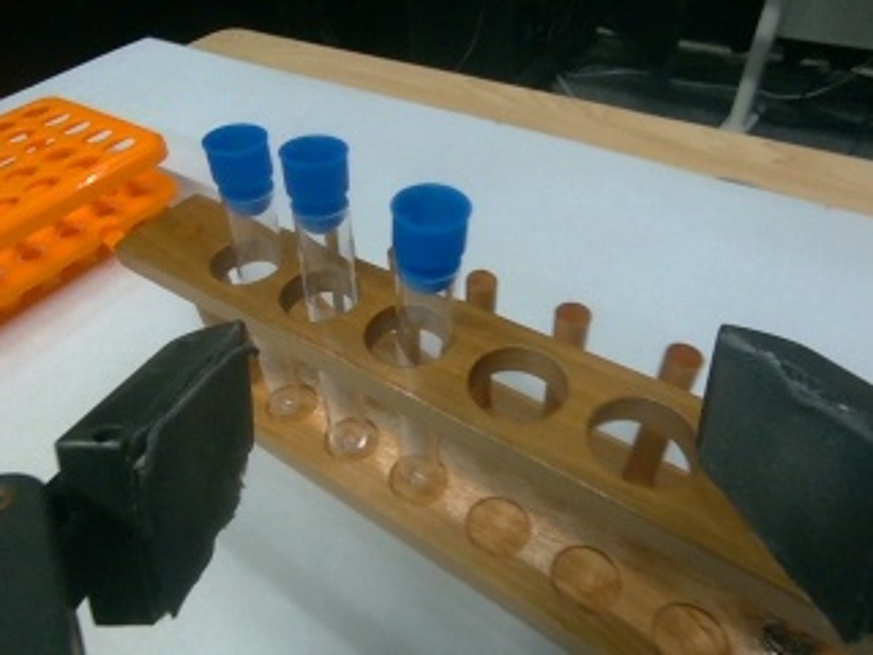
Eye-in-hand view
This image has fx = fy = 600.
Grasp planning: width of the small blue cap @ (235, 143)? A rough figure will do. Answer in a sentence. A grasp on the small blue cap @ (235, 143) requires a jaw opening of about 14 millimeters.
In the real world, how long is the small blue cap @ (235, 143)? A rough figure will do. Answer in a sentence. The real-world length of the small blue cap @ (235, 143) comes to approximately 22 millimeters.
Give me the range from the camera to the blue-capped tube @ (315, 156). A rough figure will do. Answer in a sentence. From the viewpoint of this photo, the blue-capped tube @ (315, 156) is 137 millimeters away.
Now find how far the small blue cap @ (235, 143) is from the blue-capped tube @ (315, 156). A rough figure will do. Answer in a sentence. In the real scene, the blue-capped tube @ (315, 156) and the small blue cap @ (235, 143) are separated by 24 millimeters, point to point.
